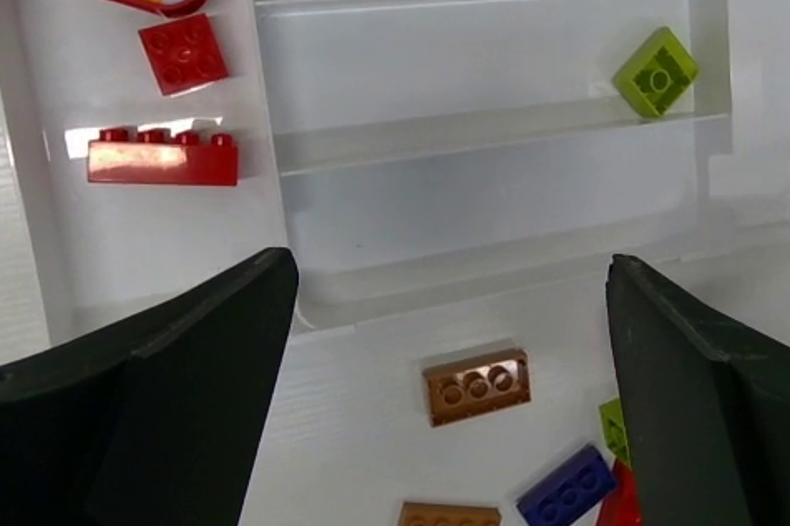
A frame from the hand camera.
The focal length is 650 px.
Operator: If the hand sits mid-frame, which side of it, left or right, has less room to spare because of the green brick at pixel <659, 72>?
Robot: right
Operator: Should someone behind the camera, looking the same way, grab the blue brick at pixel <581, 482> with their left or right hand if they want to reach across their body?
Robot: left
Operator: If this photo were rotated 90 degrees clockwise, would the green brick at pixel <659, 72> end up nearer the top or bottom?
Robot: bottom
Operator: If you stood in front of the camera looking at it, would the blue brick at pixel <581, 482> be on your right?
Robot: no
